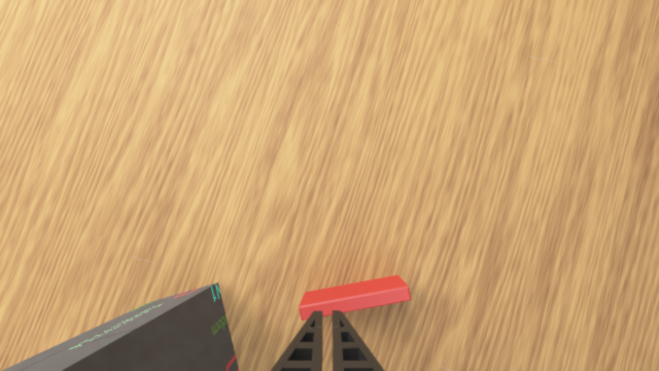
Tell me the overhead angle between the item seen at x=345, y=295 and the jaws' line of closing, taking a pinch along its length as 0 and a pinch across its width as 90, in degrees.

11 deg.

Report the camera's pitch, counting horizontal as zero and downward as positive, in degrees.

84 deg.

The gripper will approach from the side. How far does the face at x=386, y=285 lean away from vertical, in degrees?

1 deg.

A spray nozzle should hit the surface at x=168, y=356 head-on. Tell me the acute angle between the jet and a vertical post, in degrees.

90 deg.

